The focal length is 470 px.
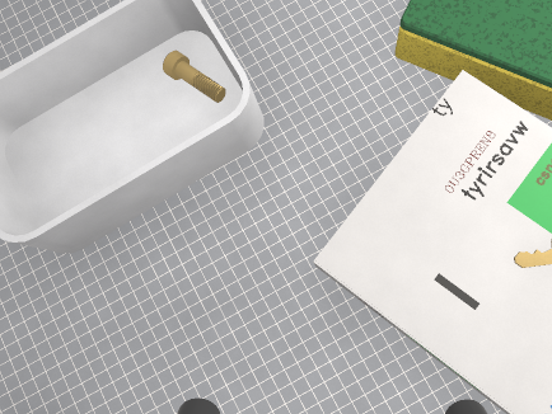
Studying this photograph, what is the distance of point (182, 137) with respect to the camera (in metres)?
0.295

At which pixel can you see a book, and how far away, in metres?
[541,327], 0.218 metres

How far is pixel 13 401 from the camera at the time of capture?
0.276 meters

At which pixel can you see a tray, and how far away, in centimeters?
[102, 123], 30.5 centimeters

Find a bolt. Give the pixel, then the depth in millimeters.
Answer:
(192, 75), 289 millimeters

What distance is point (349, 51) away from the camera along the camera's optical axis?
295mm

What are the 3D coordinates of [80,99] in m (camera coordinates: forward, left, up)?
(0.311, 0.121, 0.066)

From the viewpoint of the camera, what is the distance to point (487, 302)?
0.737ft

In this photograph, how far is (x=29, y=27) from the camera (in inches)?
13.05

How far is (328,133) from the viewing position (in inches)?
11.23

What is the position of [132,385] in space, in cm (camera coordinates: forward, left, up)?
(26.8, 8.1, -10.1)

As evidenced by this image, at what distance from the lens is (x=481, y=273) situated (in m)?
0.228

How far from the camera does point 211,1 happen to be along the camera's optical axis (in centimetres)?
31.7

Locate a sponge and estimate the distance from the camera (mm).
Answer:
[522,22], 246 mm

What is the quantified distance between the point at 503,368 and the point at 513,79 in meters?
0.151

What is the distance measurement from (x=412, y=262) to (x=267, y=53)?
15.9cm
